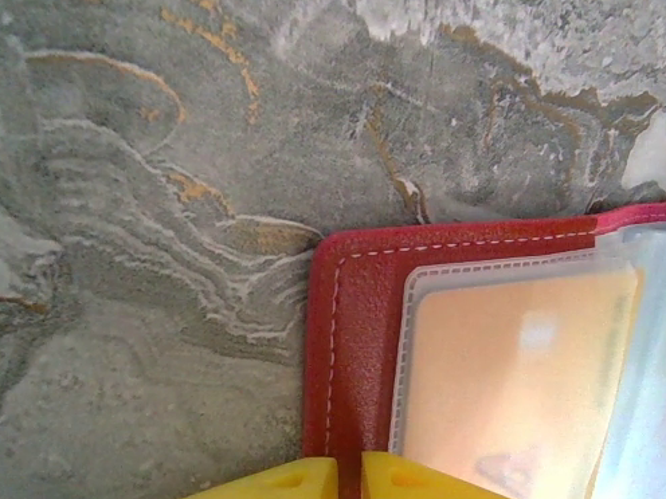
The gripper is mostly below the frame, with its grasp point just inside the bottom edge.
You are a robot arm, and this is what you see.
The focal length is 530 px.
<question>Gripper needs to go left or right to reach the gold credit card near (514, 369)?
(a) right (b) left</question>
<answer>(a) right</answer>
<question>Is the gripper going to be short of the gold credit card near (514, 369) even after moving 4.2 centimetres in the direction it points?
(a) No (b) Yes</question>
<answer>(a) No</answer>
